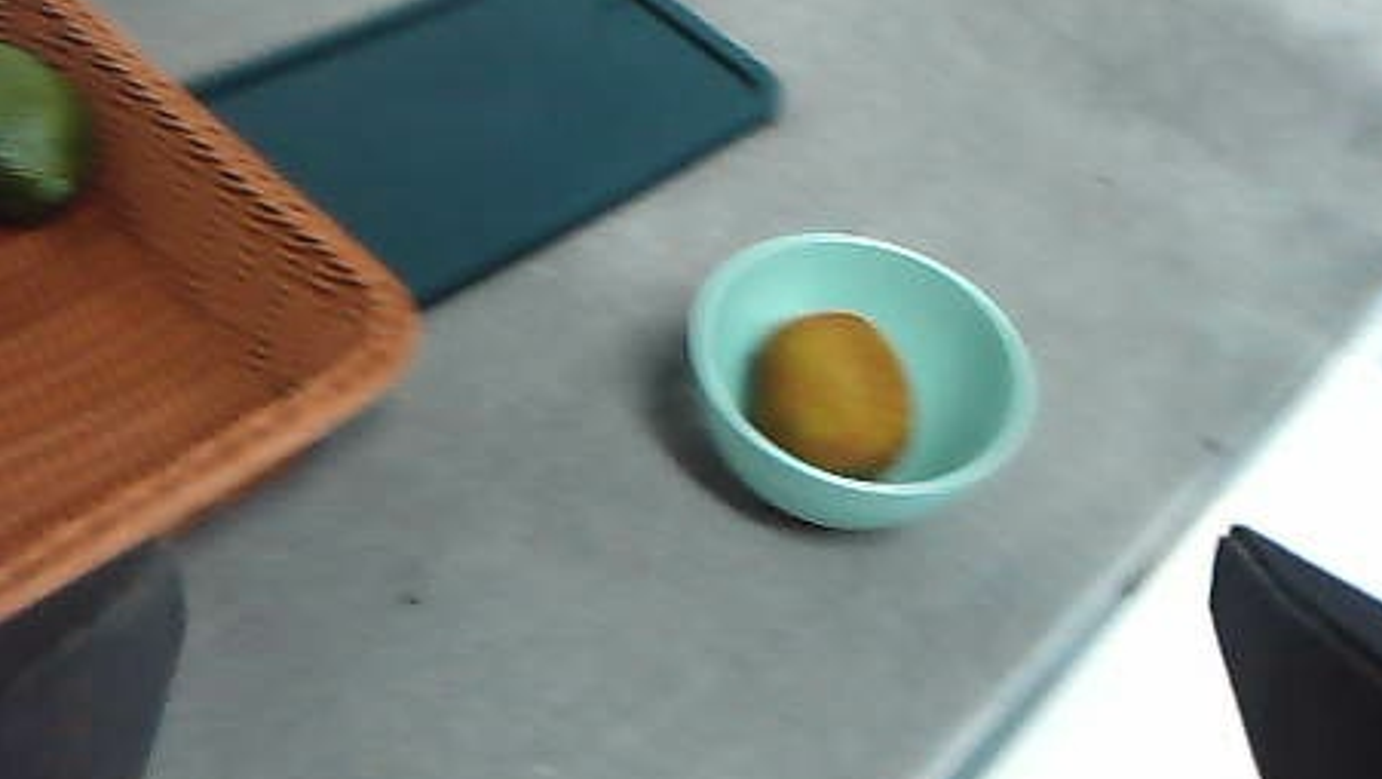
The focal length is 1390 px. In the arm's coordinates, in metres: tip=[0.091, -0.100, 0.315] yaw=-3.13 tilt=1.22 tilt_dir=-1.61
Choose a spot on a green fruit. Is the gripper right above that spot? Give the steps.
Green fruit: pixel (1, 115)
Spot straight below the gripper: below the picture
Error right in the picture ≈ -0.219 m
Error up in the picture ≈ 0.327 m
Picture right, in the arm's axes = (cos(yaw), sin(yaw)) = (cos(-3.13), sin(-3.13)) = (-1.000, -0.012)
Picture up, in the arm's axes = (-sin(yaw), cos(yaw)) = (0.012, -1.000)
Move = error right · picture right + error up · picture up = -0.219 · (-1.000, -0.012) + 0.327 · (0.012, -1.000) = (0.223, -0.324) m
Target = tip + move = (0.091, -0.100) + (0.223, -0.324) = (0.314, -0.424) m
Distance to move = √(0.223² + (-0.324)²) = 0.393 m
Lined up (within 0.02 m)? 0.393 ≥ 0.02, so no
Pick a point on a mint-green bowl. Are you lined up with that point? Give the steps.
Mint-green bowl: pixel (969, 366)
Spot straight below the gripper: below the picture
Error right in the picture ≈ 0.135 m
Error up in the picture ≈ 0.286 m
Picture right, in the arm's axes = (cos(yaw), sin(yaw)) = (cos(-3.13), sin(-3.13)) = (-1.000, -0.012)
Picture up, in the arm's axes = (-sin(yaw), cos(yaw)) = (0.012, -1.000)
Move = error right · picture right + error up · picture up = 0.135 · (-1.000, -0.012) + 0.286 · (0.012, -1.000) = (-0.132, -0.288) m
Target = tip + move = (0.091, -0.100) + (-0.132, -0.288) = (-0.041, -0.388) m
Distance to move = √((-0.132)² + (-0.288)²) = 0.317 m
Lined up (within 0.02 m)? 0.317 ≥ 0.02, so no
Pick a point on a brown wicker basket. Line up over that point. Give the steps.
Brown wicker basket: pixel (133, 357)
Spot straight below the gripper: below the picture
Error right in the picture ≈ -0.164 m
Error up in the picture ≈ 0.269 m
Picture right, in the arm's axes = (cos(yaw), sin(yaw)) = (cos(-3.13), sin(-3.13)) = (-1.000, -0.012)
Picture up, in the arm's axes = (-sin(yaw), cos(yaw)) = (0.012, -1.000)
Move = error right · picture right + error up · picture up = -0.164 · (-1.000, -0.012) + 0.269 · (0.012, -1.000) = (0.167, -0.267) m
Target = tip + move = (0.091, -0.100) + (0.167, -0.267) = (0.258, -0.367) m
Distance to move = √(0.167² + (-0.267)²) = 0.315 m
Lined up before moving (within 0.02 m)? 0.315 ≥ 0.02, so no
